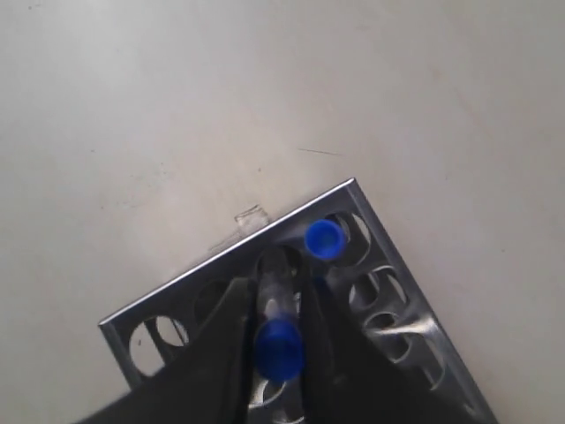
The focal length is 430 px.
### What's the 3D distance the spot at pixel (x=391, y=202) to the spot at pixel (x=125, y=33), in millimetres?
roughly 186 mm

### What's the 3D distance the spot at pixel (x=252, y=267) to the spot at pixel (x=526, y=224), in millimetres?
roughly 179 mm

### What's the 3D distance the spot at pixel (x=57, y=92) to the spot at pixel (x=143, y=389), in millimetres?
roughly 234 mm

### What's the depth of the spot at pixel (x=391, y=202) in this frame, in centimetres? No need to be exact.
Looks like 25 cm.

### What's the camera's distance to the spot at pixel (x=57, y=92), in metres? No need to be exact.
0.25 m or so.

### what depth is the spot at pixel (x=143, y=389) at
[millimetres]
Approximately 67 mm.

